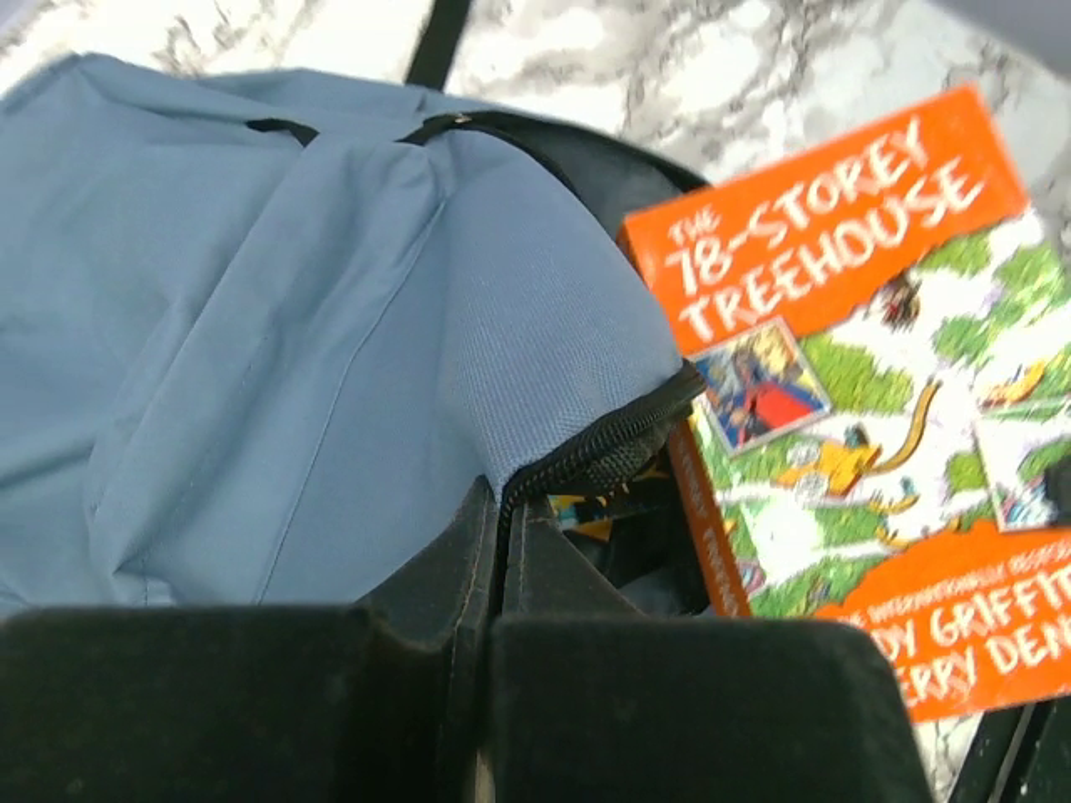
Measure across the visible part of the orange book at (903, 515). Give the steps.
True span ≈ 19.8 cm
Edges: (818, 148), (950, 715)
Span in pixels = √((950 - 818)² + (715 - 148)²) = 582 px
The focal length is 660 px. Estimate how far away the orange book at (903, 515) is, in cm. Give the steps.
Distance from the camera = focal length × true span / span in pixels = 660 × 19.8 / 582 = 22.5 cm
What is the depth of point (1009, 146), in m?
0.45
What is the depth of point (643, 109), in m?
0.42
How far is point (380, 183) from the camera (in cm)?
31.1
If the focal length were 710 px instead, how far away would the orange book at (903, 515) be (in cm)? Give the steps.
Distance from the camera = focal length × true span / span in pixels = 710 × 19.8 / 582 = 24.2 cm
